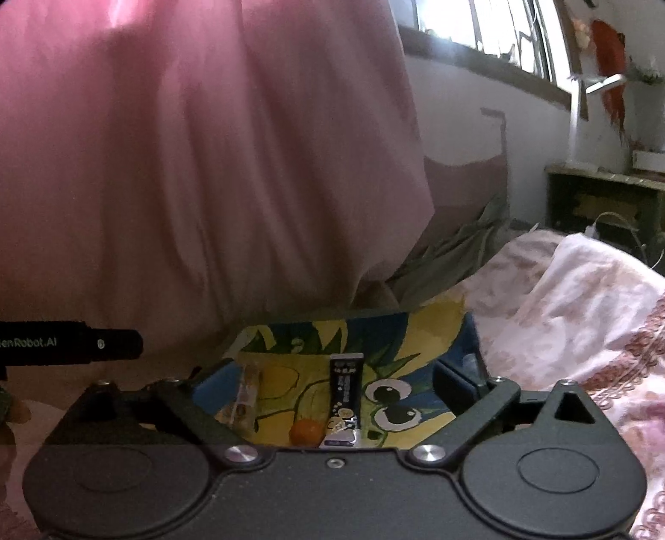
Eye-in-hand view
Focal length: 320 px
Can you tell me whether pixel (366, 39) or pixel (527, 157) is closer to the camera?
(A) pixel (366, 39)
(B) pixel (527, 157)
(A) pixel (366, 39)
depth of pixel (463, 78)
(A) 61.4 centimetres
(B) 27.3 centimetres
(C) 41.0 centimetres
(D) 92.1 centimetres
(A) 61.4 centimetres
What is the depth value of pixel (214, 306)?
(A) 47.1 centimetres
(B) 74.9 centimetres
(A) 47.1 centimetres
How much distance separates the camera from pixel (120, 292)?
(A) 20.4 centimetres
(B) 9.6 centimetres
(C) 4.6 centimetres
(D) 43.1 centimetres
(D) 43.1 centimetres
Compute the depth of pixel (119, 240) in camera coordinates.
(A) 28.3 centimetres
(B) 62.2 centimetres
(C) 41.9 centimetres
(C) 41.9 centimetres
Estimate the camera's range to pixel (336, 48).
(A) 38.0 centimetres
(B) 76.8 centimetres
(A) 38.0 centimetres
